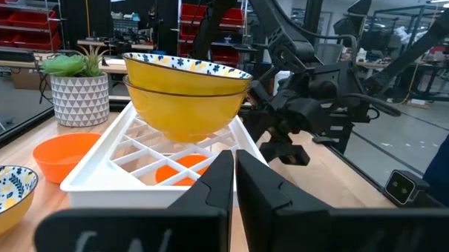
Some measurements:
Prompt: Relative to the hand, does the bowl located at (4, 182) fall on the left or right?
Response: Left.

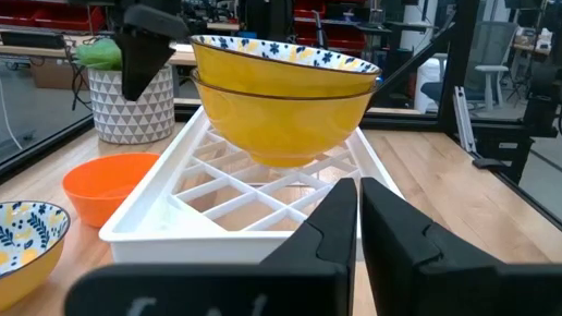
Prompt: Relative to the hand, does the orange bowl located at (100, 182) fall on the left or right?
Response: Left.

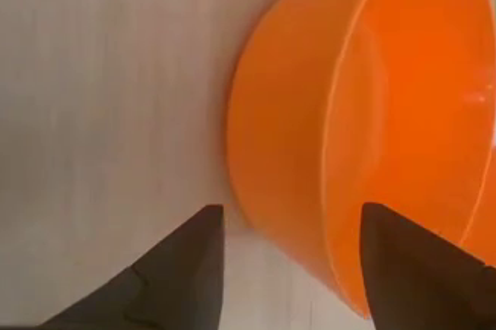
Prompt: Relative to the hand, does the orange bowl located at (364, 107) fall on the left or right?
Response: Right.

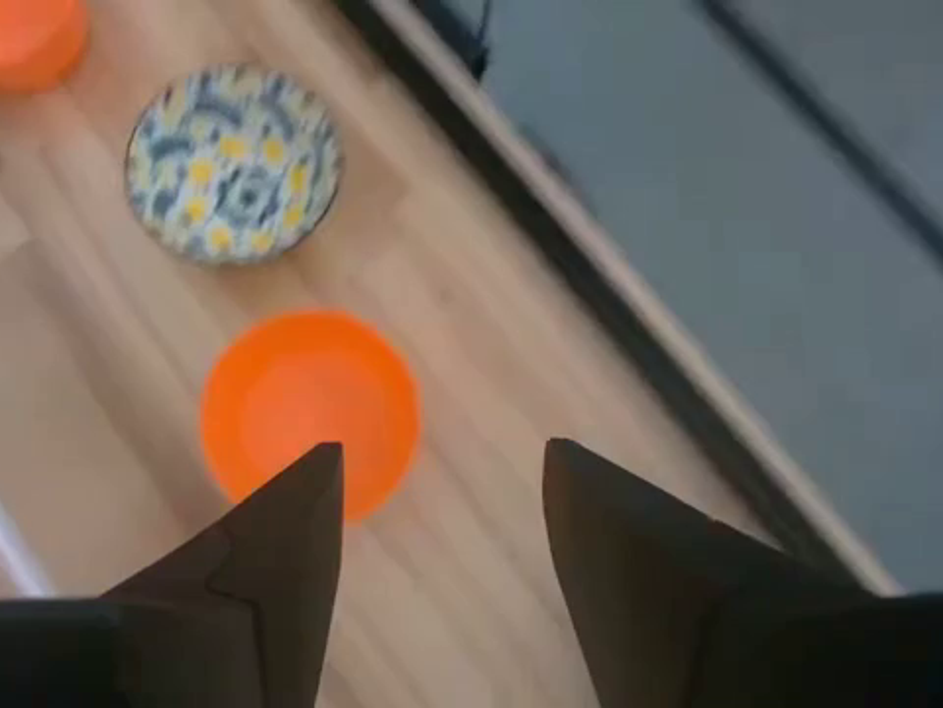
Prompt: Relative to the hand, does the orange bowl located at (311, 384) fall on the left or right?
Response: Left.

